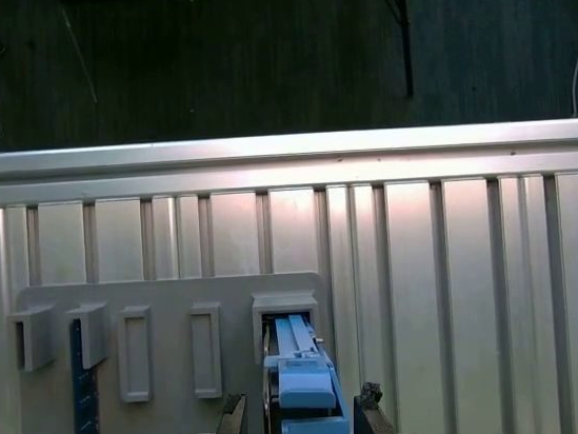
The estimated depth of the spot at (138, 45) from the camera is 1107 mm.
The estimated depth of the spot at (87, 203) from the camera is 281 mm.
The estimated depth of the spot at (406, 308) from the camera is 284 mm.
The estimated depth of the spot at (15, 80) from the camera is 1097 mm.
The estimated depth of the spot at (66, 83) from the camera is 1097 mm.
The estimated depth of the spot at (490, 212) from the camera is 294 mm.
